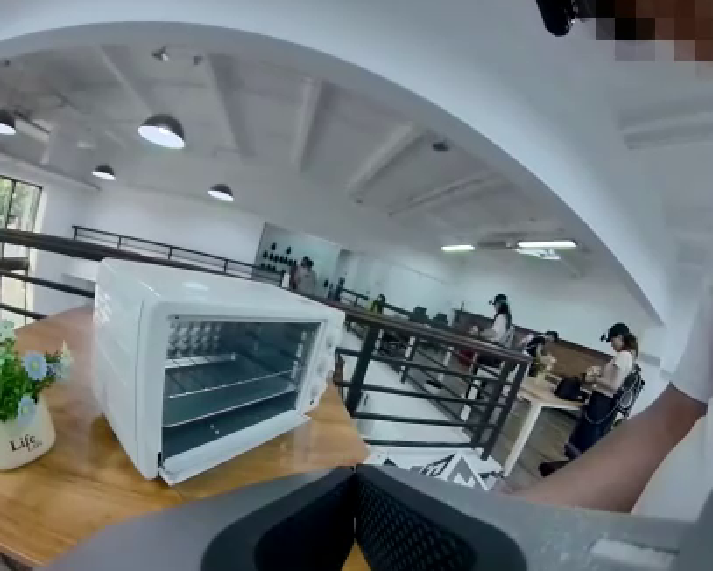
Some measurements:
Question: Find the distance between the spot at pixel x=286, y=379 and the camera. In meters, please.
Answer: 0.56

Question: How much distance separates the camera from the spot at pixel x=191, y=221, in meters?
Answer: 5.55

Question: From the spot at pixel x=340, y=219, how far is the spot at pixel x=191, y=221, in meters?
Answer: 3.44

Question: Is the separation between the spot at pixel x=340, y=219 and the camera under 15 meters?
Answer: yes

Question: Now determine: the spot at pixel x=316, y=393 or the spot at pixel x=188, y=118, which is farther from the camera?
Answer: spot at pixel x=188, y=118

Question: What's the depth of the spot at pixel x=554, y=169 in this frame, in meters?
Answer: 1.57

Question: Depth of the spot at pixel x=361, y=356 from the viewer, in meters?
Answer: 1.39

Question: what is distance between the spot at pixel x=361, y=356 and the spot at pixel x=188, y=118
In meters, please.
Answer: 5.21

